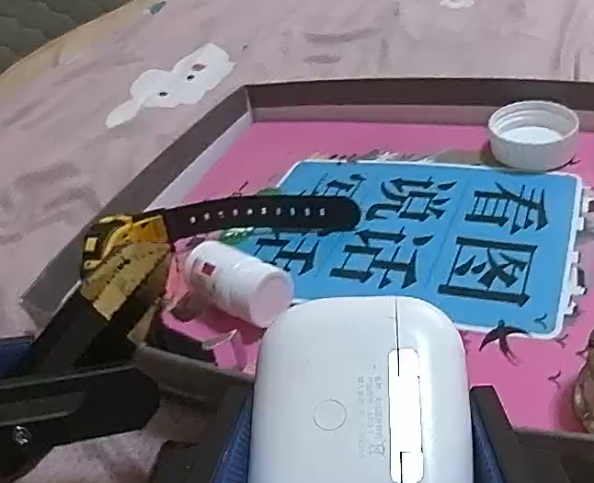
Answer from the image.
Along the camera's viewing axis, point (356, 222) is 278 mm out.
In camera coordinates, point (244, 448) has a depth of 105 mm.
The camera is separated from point (76, 367) by 142 mm.
Measured from the camera, the closer of point (508, 456) and point (74, 253) is point (508, 456).
A straight line from point (244, 448) to point (356, 222) would be 184 mm long.
Ranking point (365, 191) and point (55, 443) by depth, the farther comes out as point (365, 191).
